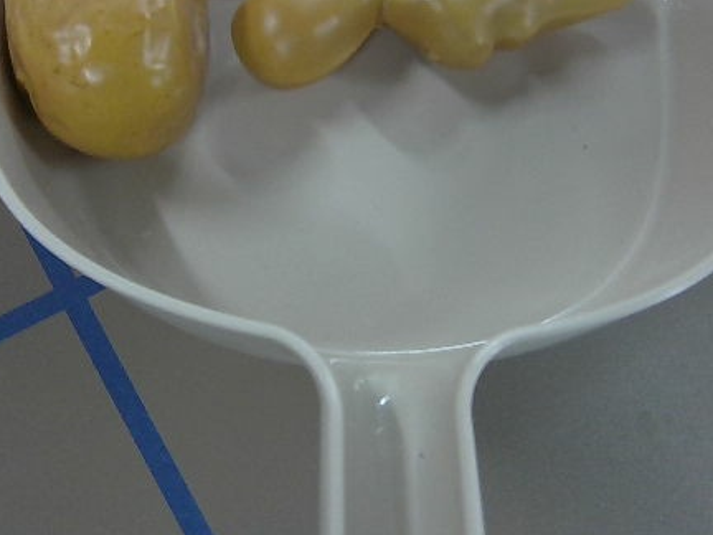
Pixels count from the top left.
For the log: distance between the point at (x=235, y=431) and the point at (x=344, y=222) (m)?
0.15
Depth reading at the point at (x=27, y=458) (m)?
0.31
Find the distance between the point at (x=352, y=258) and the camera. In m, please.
0.21
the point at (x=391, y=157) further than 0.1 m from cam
Yes.
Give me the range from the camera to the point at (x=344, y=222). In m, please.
0.22
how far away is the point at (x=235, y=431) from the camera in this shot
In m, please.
0.33
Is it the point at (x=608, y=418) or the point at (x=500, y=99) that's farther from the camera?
point at (x=608, y=418)
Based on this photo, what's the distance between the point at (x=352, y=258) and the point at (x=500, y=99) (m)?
0.07
